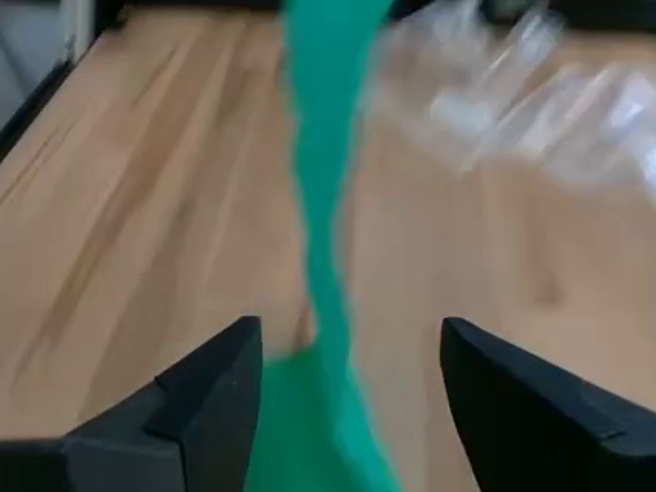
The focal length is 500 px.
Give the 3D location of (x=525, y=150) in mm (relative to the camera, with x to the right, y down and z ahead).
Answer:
(151, -73, 388)

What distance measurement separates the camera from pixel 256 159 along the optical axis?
379 mm

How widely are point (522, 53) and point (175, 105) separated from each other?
328 millimetres

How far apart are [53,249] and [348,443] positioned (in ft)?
0.738

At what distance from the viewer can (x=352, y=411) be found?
0.254 meters

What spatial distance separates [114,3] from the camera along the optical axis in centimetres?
51.3

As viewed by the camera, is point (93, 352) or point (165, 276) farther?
point (165, 276)

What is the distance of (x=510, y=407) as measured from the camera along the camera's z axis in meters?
0.077

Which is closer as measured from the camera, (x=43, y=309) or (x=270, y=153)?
(x=43, y=309)

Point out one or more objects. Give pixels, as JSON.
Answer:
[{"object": "strip", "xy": [323, 156]}]

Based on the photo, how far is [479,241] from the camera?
333 mm

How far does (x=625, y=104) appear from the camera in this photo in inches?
16.73

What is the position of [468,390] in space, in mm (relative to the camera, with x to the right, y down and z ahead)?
(26, 27, 92)

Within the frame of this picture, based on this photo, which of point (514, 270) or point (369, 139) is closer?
point (514, 270)

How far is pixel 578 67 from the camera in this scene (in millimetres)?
473

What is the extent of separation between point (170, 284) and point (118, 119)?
18.2 centimetres

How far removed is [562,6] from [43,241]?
0.531 meters

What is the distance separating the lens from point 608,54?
489 millimetres
